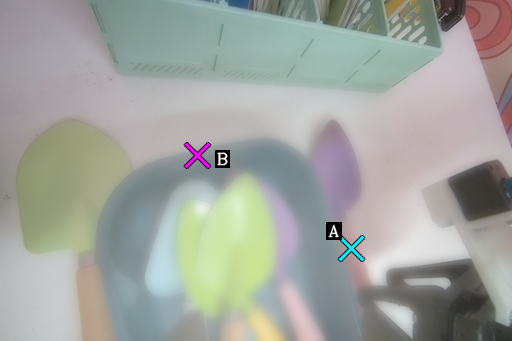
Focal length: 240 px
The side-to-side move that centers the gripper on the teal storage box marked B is 6.1 cm to the left.
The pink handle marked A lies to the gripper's right.
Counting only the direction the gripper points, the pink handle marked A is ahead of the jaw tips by 15.5 cm.
